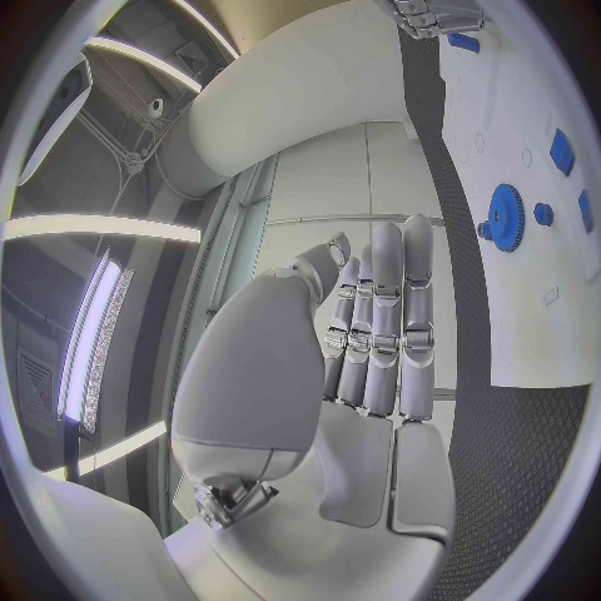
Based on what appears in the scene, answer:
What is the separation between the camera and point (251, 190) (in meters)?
2.091

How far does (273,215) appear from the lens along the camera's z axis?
4.521ft

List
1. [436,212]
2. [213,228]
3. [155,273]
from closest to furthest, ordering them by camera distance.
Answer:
[436,212]
[155,273]
[213,228]

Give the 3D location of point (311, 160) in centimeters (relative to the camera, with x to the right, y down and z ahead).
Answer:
(7.4, -104.4, 137.1)

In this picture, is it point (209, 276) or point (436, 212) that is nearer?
point (436, 212)

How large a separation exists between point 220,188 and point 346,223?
5.157 ft

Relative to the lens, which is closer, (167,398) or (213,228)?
(167,398)

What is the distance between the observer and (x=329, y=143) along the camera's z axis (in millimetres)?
1333

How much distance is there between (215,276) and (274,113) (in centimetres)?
134.9

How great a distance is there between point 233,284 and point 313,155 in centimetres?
127.8

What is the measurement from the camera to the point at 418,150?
3.135 ft

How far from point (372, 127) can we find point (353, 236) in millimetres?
1009

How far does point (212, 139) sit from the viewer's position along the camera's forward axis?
1118 mm

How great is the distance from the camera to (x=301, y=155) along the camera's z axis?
145.3cm

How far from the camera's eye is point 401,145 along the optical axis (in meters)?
1.024

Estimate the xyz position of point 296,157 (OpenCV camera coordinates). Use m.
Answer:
(-0.071, -1.167, 1.480)

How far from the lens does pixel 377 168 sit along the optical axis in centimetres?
107.3

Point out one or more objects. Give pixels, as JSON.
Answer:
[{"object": "blue gear", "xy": [505, 217]}]
